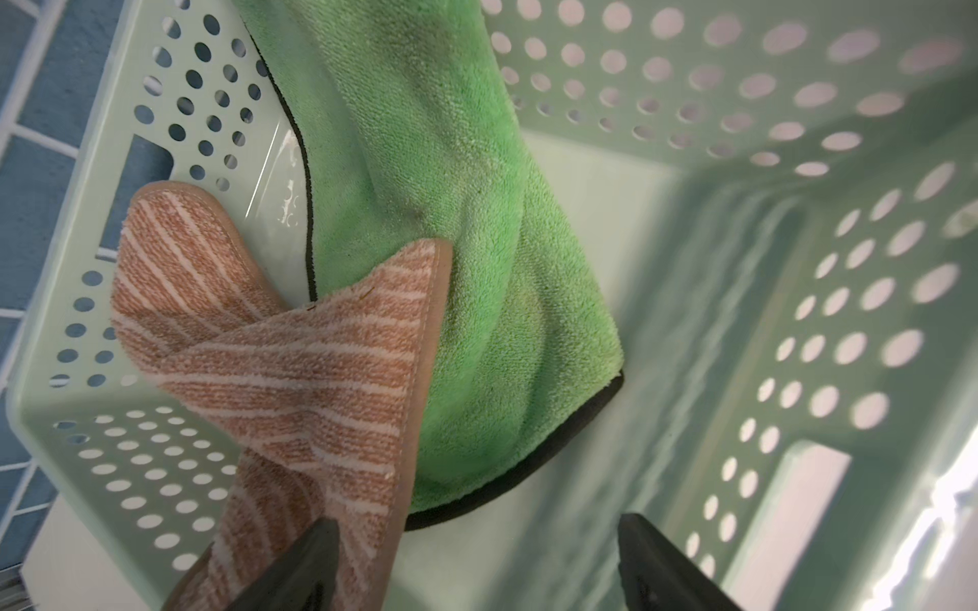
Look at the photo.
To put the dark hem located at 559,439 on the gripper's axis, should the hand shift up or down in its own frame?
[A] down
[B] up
A
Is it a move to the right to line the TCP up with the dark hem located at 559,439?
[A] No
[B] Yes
B
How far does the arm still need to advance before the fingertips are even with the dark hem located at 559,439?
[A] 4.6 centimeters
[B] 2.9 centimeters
A
